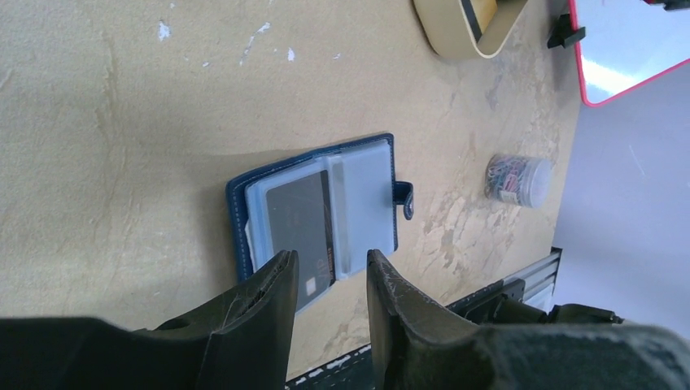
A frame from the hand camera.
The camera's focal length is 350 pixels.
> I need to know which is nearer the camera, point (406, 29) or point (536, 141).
point (406, 29)
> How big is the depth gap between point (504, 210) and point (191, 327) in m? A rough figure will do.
0.41
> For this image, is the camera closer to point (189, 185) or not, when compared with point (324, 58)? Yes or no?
yes
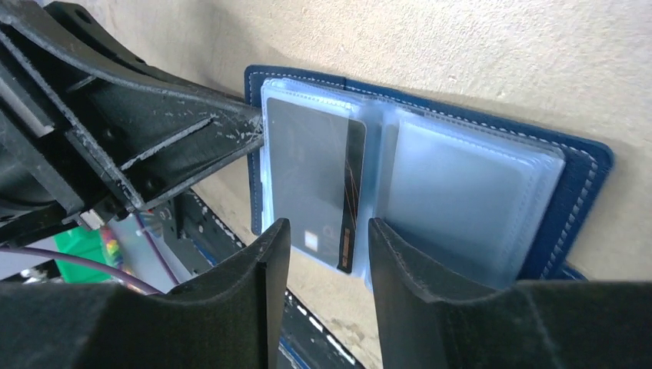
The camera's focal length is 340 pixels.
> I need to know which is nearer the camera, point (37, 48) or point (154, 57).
point (37, 48)
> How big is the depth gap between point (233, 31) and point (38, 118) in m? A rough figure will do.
0.05
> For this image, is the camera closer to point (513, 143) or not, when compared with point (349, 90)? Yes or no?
yes
